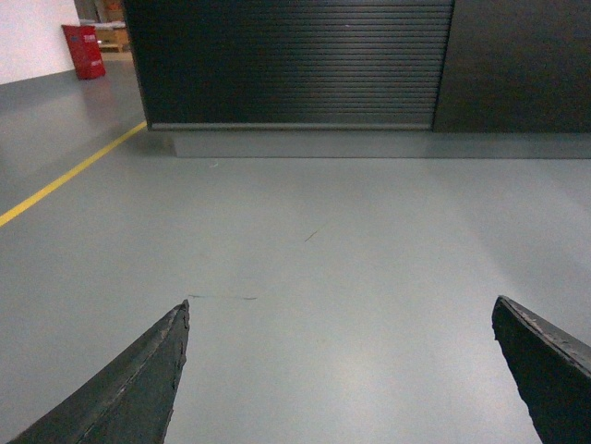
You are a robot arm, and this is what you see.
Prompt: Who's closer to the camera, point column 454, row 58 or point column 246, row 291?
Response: point column 246, row 291

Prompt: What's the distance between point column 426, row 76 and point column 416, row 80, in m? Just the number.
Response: 0.05

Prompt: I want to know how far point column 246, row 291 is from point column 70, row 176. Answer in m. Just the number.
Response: 1.28

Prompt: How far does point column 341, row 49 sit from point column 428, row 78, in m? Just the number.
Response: 0.41

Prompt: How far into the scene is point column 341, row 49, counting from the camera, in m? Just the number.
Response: 1.62

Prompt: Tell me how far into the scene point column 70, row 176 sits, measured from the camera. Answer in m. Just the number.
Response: 1.76

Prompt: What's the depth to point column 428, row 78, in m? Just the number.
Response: 1.67

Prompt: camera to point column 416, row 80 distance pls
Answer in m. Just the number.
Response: 1.68

